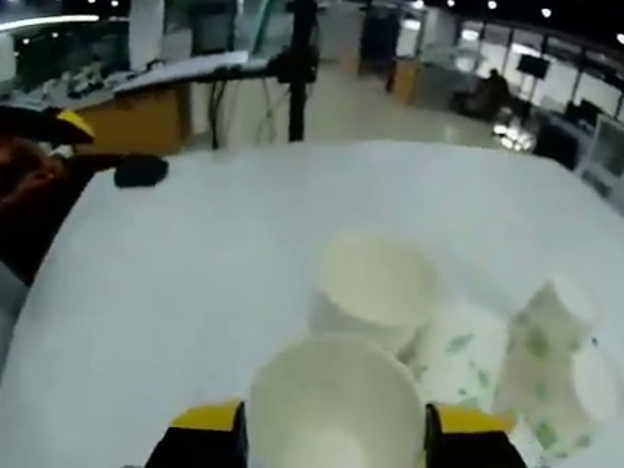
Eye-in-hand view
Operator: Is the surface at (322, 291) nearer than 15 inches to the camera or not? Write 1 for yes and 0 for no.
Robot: 1
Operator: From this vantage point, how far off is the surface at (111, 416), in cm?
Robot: 15.1 centimeters
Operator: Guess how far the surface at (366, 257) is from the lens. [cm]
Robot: 17.6 centimeters
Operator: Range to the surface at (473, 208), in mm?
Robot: 402 millimeters
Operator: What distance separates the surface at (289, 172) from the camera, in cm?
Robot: 44.7 centimeters
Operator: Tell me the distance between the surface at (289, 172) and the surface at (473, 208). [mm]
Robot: 273 millimeters
